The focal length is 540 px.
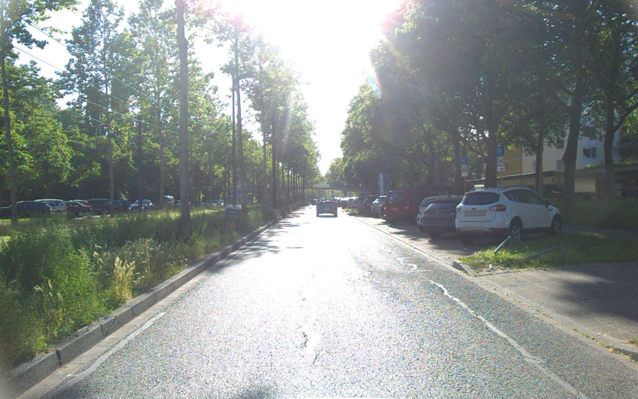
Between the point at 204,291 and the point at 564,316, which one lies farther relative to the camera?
the point at 204,291

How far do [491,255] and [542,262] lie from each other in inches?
48.8

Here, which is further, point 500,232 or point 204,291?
point 500,232

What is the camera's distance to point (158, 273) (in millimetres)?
9460

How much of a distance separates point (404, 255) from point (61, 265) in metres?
9.54

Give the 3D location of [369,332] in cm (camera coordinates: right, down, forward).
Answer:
(58, 146, 626)

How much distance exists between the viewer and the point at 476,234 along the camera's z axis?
1619 cm

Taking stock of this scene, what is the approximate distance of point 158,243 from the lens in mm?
11084

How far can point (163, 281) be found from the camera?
8.98 metres

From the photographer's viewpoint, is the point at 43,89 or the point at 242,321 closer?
the point at 242,321

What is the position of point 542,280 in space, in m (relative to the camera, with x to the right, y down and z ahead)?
(4.03, 1.39, 9.76)

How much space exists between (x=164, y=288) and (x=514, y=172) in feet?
250

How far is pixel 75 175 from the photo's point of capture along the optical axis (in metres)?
71.1

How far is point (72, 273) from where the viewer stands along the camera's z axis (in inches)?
239

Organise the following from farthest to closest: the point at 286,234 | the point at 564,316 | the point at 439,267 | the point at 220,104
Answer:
the point at 220,104 > the point at 286,234 > the point at 439,267 > the point at 564,316

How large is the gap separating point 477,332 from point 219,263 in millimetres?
7553

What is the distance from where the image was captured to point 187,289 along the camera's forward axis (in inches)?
360

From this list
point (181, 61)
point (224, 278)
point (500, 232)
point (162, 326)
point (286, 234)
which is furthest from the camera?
point (286, 234)

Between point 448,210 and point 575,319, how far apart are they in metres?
11.9

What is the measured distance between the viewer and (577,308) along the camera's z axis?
299 inches

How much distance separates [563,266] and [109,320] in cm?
846

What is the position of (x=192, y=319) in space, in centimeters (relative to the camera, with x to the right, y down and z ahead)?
(-158, 144, 686)

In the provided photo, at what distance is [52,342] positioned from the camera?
5.16m
